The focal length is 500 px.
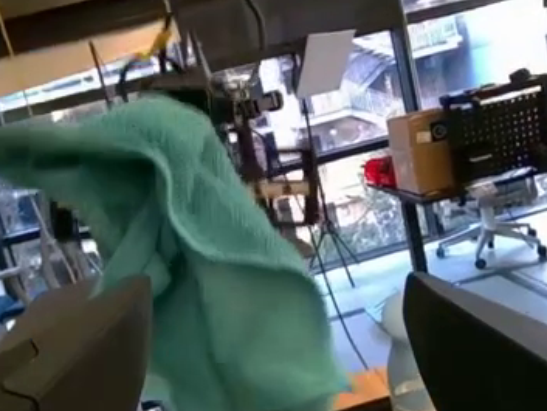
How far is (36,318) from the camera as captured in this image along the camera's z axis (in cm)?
130.5

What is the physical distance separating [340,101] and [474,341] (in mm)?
3672

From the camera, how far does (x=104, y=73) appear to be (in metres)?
3.340

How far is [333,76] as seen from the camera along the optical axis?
134.78 inches

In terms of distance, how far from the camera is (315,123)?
364.3cm

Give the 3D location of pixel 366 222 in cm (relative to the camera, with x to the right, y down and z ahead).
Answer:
(67.4, 12.5, 373.7)

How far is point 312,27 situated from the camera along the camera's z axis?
355.0 centimetres

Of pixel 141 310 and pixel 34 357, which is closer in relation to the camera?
pixel 34 357

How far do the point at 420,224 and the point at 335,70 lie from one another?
121.8 cm

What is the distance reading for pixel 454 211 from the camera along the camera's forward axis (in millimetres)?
3803

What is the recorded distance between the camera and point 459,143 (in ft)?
7.470

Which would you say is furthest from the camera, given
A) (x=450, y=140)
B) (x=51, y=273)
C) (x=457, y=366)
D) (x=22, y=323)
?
(x=51, y=273)

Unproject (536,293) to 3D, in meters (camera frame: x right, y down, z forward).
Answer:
(1.463, 0.493, 2.893)

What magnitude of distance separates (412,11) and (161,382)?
3856 millimetres

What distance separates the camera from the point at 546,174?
237.2 centimetres

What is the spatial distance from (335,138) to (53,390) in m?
3.675

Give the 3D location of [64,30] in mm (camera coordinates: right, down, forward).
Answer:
(-1436, -1202, 3335)

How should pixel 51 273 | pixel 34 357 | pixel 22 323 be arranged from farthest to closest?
pixel 51 273
pixel 22 323
pixel 34 357

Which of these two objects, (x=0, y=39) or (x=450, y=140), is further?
(x=0, y=39)

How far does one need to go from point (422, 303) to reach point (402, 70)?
381.5 cm

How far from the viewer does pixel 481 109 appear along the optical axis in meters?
2.223

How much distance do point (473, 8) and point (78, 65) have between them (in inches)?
111.67
